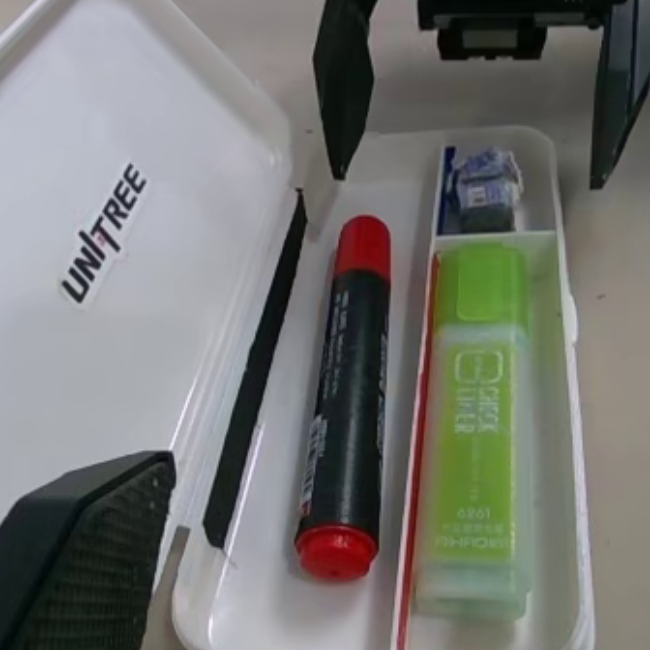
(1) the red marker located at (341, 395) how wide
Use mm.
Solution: 17
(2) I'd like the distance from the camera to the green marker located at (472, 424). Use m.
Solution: 0.18
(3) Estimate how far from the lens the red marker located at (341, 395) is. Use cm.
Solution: 19
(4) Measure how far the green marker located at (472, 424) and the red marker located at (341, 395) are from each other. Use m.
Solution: 0.03
